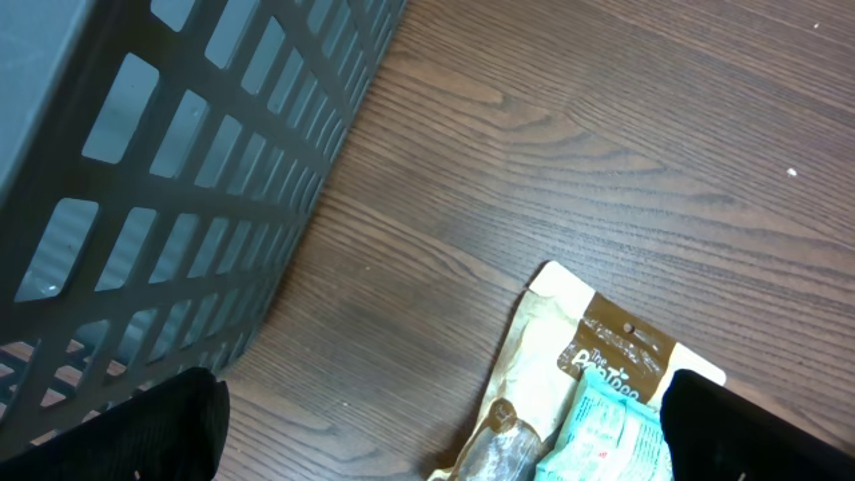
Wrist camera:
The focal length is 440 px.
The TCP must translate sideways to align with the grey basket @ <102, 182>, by 0.085 m left.
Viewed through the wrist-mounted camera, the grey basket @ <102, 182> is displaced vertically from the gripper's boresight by 0.037 m up.
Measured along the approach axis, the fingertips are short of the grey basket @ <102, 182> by 0.037 m.
